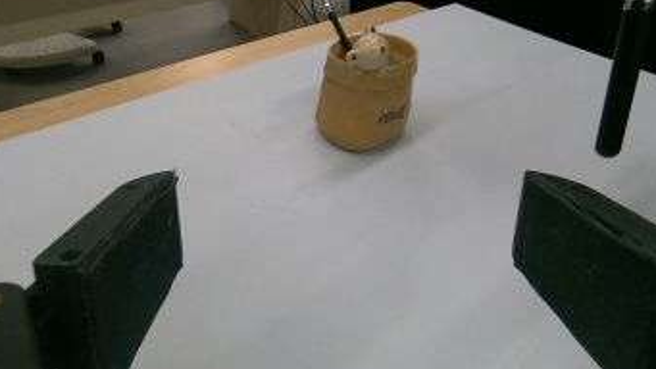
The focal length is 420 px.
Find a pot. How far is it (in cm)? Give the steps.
Pixel: (366, 91)
Endpoints: (324, 84), (409, 100)
Size in the image = sqrt((409 - 324)**2 + (100 - 84)**2) = 86 px
Actual size ~ 7.3 cm
Depth = focal length * actual size / size in the image = 420 * 7.3 / 86 = 35.7 cm
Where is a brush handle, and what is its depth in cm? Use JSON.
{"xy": [620, 83], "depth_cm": 20.5}
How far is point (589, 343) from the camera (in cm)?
7.7
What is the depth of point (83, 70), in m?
1.756
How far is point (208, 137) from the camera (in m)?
0.381
